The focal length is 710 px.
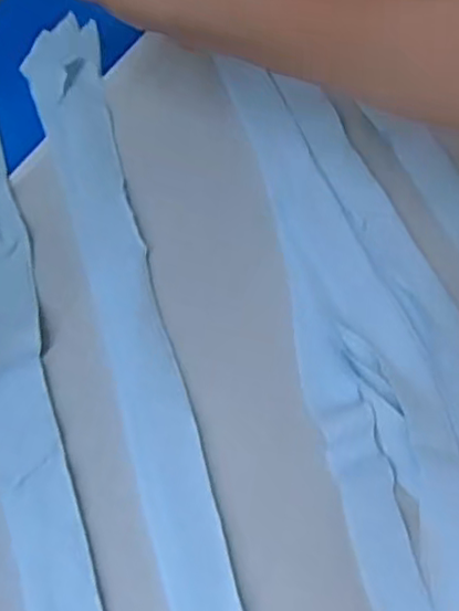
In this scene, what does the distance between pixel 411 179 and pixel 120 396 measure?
0.878 ft

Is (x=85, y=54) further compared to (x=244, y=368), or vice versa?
(x=85, y=54)

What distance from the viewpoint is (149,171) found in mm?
529

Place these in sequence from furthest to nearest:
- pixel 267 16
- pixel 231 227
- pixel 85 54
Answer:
pixel 85 54 → pixel 231 227 → pixel 267 16

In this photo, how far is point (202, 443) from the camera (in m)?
0.440

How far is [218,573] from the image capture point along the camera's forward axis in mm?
409

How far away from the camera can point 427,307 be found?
0.484 m

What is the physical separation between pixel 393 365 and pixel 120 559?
8.07 inches

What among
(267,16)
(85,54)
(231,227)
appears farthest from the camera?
(85,54)

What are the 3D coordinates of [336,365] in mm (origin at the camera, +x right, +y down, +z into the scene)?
(69, 38, 451)

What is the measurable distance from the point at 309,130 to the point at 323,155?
0.97 inches

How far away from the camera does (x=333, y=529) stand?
1.379 ft

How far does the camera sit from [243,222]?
20.16 inches

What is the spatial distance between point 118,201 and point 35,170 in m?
0.068

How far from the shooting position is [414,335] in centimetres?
47.0

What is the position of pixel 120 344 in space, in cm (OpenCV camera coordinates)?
(-7.2, 2.5, 47.2)

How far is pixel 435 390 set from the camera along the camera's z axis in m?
0.453

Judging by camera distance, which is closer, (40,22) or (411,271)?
(411,271)

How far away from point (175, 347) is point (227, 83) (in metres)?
0.236

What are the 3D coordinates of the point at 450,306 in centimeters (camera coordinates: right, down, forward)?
(15.4, 0.1, 48.5)

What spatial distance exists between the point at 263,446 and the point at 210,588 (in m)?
0.086

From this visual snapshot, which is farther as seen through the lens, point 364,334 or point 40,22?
point 40,22

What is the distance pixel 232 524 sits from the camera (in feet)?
1.377
